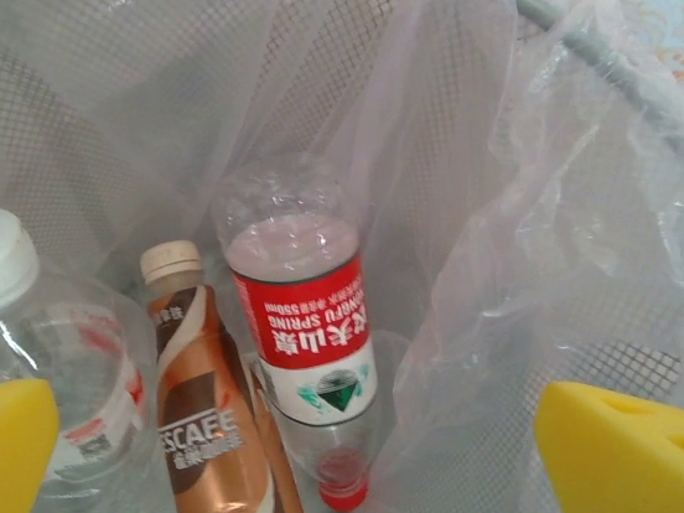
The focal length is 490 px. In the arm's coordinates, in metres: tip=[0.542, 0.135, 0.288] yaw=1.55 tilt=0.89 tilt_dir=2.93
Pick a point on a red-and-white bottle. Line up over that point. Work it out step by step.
Red-and-white bottle: at (301, 332)
Going straight down, the gripper lands at: (225, 423)
Offset right in the picture ≈ 0.028 m
Offset up in the picture ≈ 0.037 m
Picture right, in the arm's axes = (cos(yaw), sin(yaw)) = (cos(1.55), sin(1.55)) = (0.021, 1.000)
Picture up, in the arm's axes = (-sin(yaw), cos(yaw)) = (-1.000, 0.021)
Move = offset right × picture right + offset up × picture up = 0.028 × (0.021, 1.000) + 0.037 × (-1.000, 0.021) = (-0.036, 0.029) m
Goal = tip + move = (0.542, 0.135) + (-0.036, 0.029) = (0.506, 0.164) m
Distance to move = √((-0.036)² + 0.029²) = 0.046 m
Lined up before moving (within 0.02 m)? 0.046 ≥ 0.02, so no
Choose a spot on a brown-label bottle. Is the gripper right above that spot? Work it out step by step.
Brown-label bottle: at (196, 421)
Going straight down, the gripper lands at: (225, 423)
Offset right in the picture ≈ -0.014 m
Offset up in the picture ≈ 0.001 m
Picture right, in the arm's axes = (cos(yaw), sin(yaw)) = (cos(1.55), sin(1.55)) = (0.021, 1.000)
Picture up, in the arm's axes = (-sin(yaw), cos(yaw)) = (-1.000, 0.021)
Move = offset right × picture right + offset up × picture up = -0.014 × (0.021, 1.000) + 0.001 × (-1.000, 0.021) = (-0.001, -0.014) m
Goal = tip + move = (0.542, 0.135) + (-0.001, -0.014) = (0.541, 0.121) m
Distance to move = √((-0.001)² + (-0.014)²) = 0.014 m
Lined up (within 0.02 m)? 0.014 < 0.02, so yes
